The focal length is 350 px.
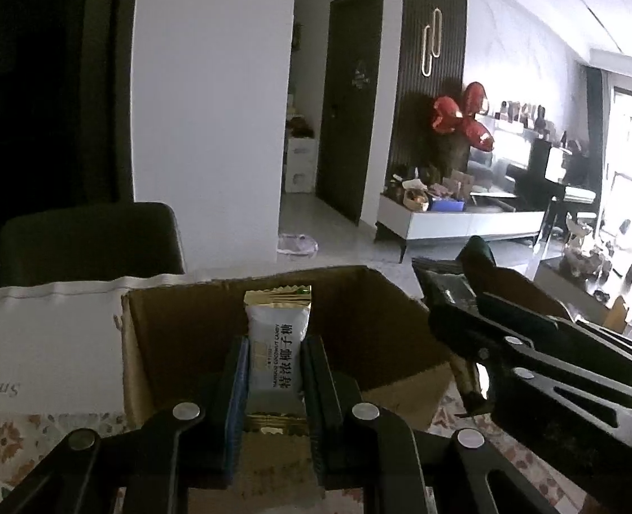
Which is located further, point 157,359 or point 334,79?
point 334,79

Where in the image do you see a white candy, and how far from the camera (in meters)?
(277, 354), 0.125 meters

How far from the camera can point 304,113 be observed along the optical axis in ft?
11.952

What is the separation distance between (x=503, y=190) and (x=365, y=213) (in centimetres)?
152.9

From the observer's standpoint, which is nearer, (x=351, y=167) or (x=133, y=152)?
(x=133, y=152)

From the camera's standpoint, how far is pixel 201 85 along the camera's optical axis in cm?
109.6

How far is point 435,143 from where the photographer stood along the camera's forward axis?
8.421ft

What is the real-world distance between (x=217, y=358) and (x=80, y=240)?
0.404m

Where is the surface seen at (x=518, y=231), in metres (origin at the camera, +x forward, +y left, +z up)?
(2.957, -1.974, 0.240)

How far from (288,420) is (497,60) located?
3.422 m

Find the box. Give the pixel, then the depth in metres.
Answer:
(373, 331), 0.344 metres

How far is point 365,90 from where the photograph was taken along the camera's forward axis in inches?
104.58

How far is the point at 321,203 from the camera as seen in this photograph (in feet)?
11.399

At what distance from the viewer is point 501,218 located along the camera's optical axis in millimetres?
2742

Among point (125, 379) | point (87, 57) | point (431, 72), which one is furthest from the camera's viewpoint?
point (431, 72)

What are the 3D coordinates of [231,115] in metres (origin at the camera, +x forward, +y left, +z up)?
(1.200, 0.306, 0.533)

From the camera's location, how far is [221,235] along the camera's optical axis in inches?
55.31

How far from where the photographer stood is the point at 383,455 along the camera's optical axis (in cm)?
6.7

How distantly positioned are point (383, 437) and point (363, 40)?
312.3 centimetres
